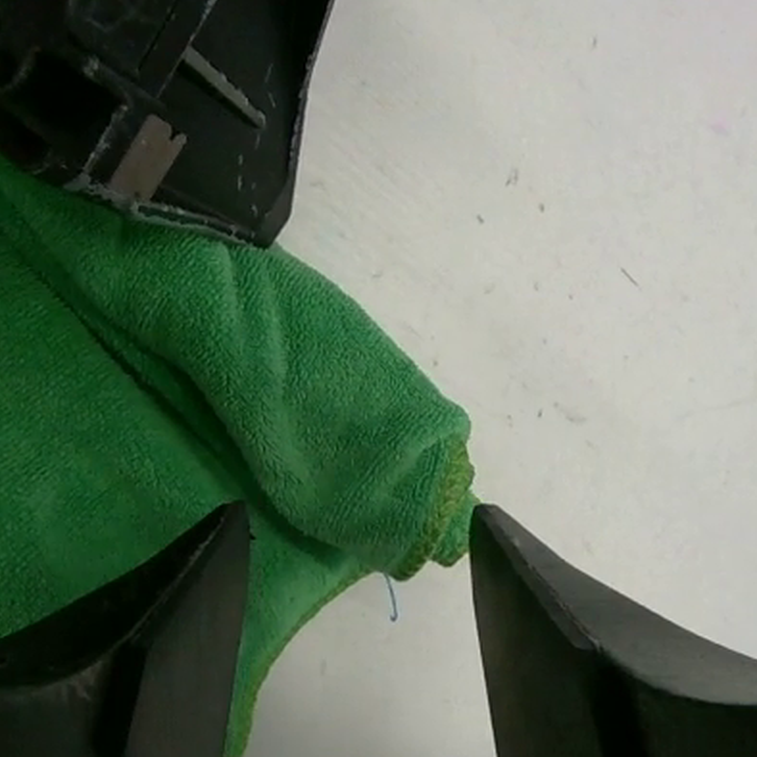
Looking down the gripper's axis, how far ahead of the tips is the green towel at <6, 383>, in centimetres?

3.1

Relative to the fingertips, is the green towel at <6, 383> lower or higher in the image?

higher

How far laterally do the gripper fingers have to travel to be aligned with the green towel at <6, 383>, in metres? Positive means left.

0.077

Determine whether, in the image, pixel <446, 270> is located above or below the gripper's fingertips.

above

